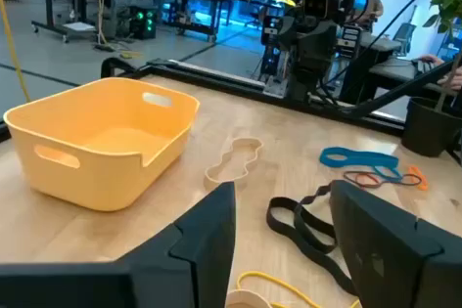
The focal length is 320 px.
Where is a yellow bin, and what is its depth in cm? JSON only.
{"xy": [100, 135], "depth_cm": 44.0}
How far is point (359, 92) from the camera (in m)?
1.201
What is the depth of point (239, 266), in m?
0.294
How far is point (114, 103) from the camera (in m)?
0.460
